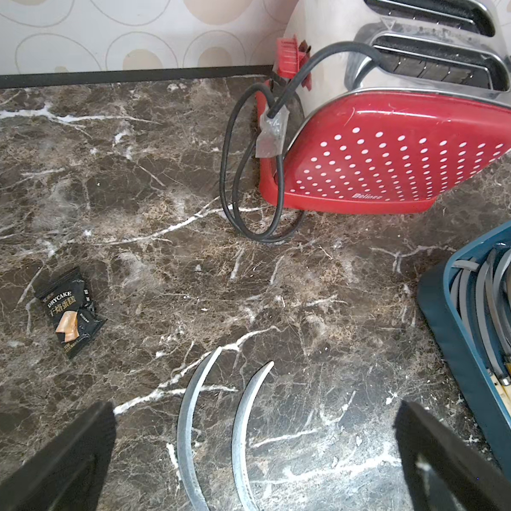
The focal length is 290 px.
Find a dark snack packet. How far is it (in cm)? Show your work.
Location: (65, 297)
Edges: (56, 280), (88, 342)
Size in the image = √((88 - 56)² + (342 - 280)²) = 70 px
Actual size ≈ 7.5 cm
Distance = focal length × actual size / size in the image = 290 × 7.5 / 70 = 31.1 cm
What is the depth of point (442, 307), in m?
0.36
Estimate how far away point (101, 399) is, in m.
0.31
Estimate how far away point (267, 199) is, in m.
0.39
